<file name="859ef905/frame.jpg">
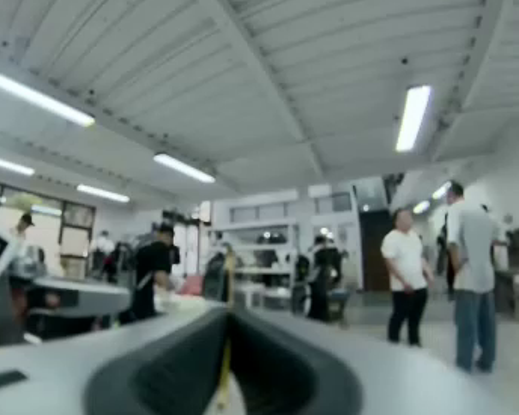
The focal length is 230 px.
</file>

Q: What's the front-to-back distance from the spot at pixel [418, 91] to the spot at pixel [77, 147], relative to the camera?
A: By about 1.35 m.
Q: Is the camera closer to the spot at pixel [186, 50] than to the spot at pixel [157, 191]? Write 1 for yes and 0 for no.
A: 1
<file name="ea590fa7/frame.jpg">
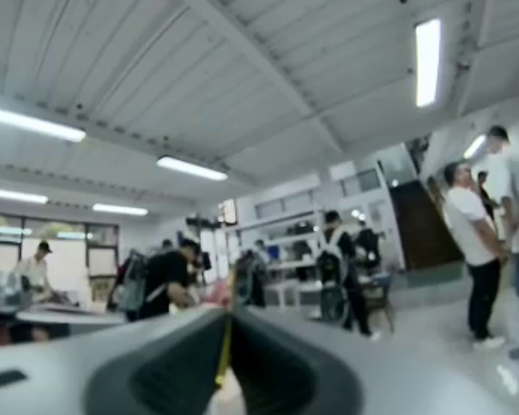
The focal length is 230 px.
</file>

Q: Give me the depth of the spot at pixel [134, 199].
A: It's 4.42 m away.
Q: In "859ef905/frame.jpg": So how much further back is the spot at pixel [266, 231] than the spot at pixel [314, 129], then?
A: 1.40 m, approximately.
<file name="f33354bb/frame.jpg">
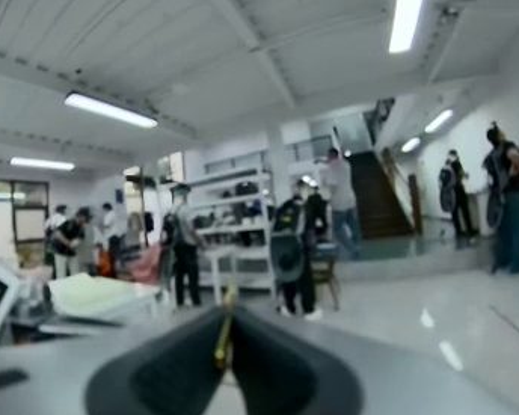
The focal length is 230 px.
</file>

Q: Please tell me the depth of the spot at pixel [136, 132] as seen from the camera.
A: Somewhere near 3.59 m.
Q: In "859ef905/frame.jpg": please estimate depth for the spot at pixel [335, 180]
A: Around 4.34 m.
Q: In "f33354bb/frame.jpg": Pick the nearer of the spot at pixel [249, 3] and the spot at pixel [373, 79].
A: The spot at pixel [249, 3] sits closer.
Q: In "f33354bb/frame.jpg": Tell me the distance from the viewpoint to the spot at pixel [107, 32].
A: Depth: 1.40 m.
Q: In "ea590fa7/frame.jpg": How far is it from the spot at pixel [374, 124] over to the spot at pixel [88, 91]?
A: That's roughly 3.93 m.
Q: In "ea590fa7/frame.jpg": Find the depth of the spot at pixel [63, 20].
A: That's 0.96 m.
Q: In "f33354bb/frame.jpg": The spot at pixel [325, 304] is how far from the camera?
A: The depth is 2.64 m.
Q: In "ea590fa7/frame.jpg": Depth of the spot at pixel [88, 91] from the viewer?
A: Looks like 1.69 m.
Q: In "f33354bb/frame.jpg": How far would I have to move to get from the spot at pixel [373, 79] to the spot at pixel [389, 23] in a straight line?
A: Somewhere around 1.22 m.
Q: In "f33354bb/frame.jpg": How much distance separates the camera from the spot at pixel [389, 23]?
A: 1.79 m or so.
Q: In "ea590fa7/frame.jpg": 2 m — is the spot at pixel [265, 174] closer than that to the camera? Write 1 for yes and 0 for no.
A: 0
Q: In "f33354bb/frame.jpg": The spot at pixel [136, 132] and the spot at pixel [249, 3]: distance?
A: Roughly 3.05 m.
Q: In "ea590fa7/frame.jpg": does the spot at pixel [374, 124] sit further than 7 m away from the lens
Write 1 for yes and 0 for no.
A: 0
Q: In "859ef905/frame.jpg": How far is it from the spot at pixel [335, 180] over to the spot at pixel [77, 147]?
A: My estimate is 4.71 m.
